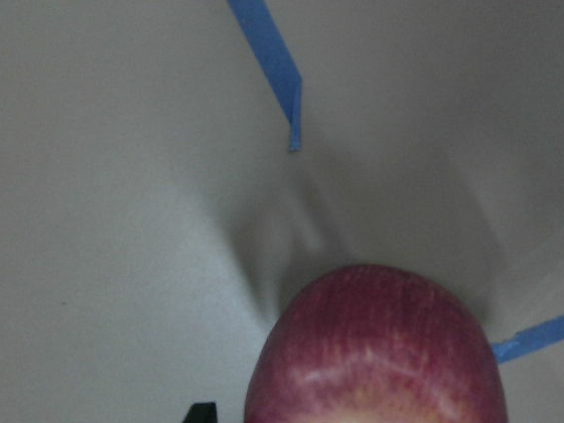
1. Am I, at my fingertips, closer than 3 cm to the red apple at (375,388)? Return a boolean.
False
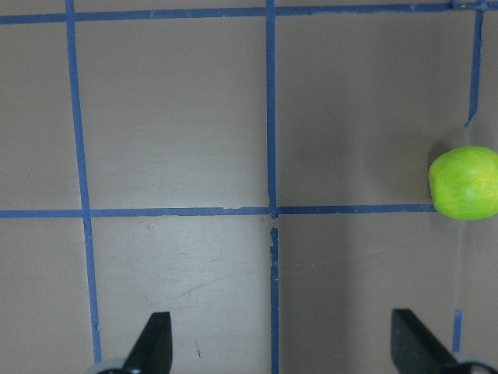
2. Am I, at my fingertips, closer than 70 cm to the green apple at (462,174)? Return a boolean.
True
